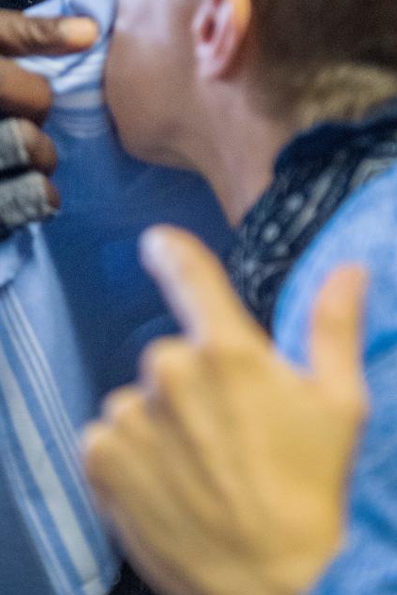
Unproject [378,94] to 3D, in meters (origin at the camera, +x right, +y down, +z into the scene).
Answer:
(0.11, -0.12, 0.89)

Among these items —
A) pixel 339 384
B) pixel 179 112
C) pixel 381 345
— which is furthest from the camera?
pixel 179 112

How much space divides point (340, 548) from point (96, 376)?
427 millimetres

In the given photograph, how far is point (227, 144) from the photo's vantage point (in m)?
0.94

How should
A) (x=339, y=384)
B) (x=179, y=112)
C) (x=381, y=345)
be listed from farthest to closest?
(x=179, y=112) → (x=381, y=345) → (x=339, y=384)

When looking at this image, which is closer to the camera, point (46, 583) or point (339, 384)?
point (339, 384)

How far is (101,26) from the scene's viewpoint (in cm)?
100

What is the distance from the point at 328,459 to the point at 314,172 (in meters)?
0.30

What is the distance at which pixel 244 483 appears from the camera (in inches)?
24.7

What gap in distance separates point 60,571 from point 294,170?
316 mm

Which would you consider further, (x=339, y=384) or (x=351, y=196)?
(x=351, y=196)

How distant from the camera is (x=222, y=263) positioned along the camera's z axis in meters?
1.10

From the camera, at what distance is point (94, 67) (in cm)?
99

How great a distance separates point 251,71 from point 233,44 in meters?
0.03

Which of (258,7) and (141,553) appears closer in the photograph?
(141,553)

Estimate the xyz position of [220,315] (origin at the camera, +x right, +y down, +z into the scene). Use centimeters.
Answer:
(1, 1, 63)

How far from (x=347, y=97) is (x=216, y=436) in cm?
33

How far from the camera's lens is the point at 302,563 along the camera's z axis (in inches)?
25.5

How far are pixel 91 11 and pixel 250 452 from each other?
0.48 m

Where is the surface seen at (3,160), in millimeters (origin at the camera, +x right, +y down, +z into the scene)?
(-131, -92, 964)

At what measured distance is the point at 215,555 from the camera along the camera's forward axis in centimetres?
64

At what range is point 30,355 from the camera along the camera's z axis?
1.02m

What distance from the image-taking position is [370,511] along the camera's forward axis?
0.73 metres
